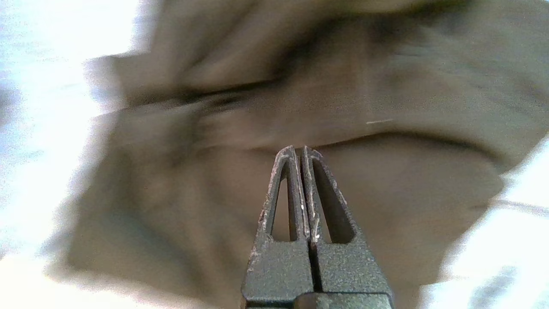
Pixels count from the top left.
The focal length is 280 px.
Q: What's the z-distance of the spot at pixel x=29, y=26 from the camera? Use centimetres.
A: The depth is 22.9 centimetres.
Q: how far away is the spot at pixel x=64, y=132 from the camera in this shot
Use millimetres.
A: 232 millimetres.
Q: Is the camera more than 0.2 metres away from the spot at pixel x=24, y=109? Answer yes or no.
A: Yes.
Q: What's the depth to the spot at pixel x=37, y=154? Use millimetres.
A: I'd say 243 millimetres.
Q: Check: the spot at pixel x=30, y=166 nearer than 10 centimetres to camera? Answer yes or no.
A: No.
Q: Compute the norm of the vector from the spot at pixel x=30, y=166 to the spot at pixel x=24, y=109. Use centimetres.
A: Just about 5.1 centimetres.
